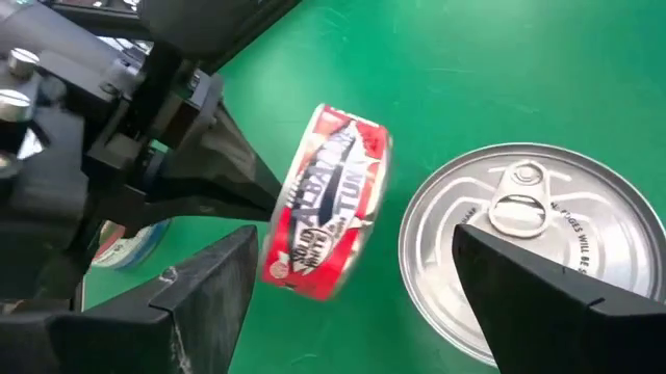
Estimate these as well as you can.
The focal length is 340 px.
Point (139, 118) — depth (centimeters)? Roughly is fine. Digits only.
14
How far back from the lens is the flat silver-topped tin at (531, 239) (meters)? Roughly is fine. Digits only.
0.12
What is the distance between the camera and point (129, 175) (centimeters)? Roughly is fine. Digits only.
14
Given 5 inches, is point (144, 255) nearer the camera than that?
No
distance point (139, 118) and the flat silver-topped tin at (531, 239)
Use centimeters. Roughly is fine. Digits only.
16
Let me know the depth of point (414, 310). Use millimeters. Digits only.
157
